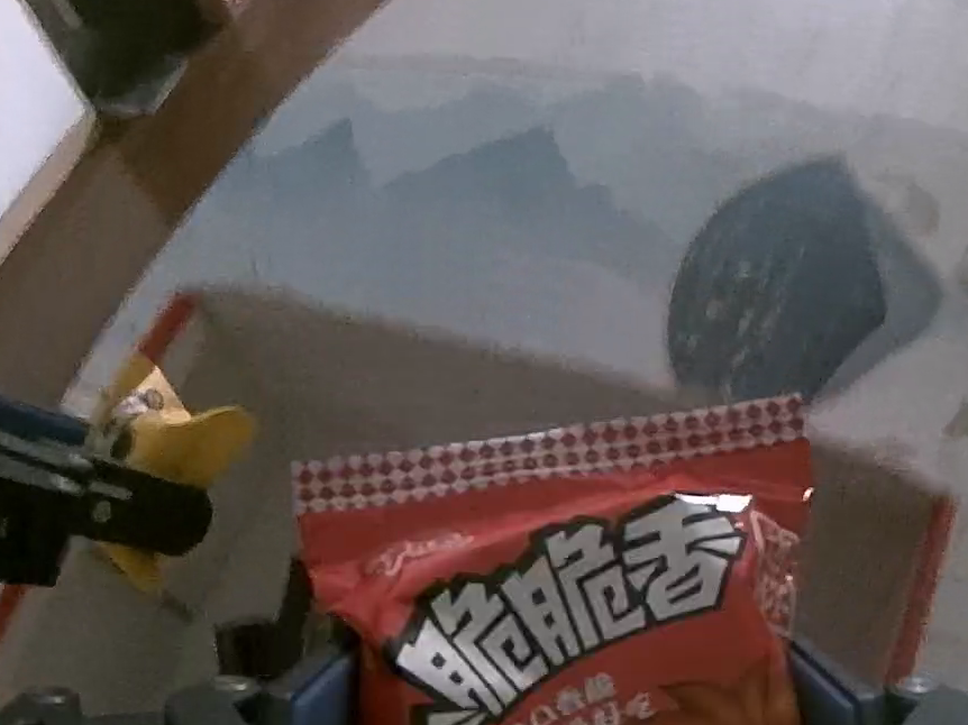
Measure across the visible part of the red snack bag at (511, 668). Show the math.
True span ≈ 6.4 cm
Opposite edges: (359, 689), (788, 631)
Span in the image = √((788 - 359)² + (689 - 631)²) = 433 px
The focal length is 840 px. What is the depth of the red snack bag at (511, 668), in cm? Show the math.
Depth = focal length · true span / span in the image = 840 · 6.4 / 433 = 12.4 cm
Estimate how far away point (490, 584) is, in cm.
12.3
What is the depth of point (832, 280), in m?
0.380
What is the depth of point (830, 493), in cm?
21.9
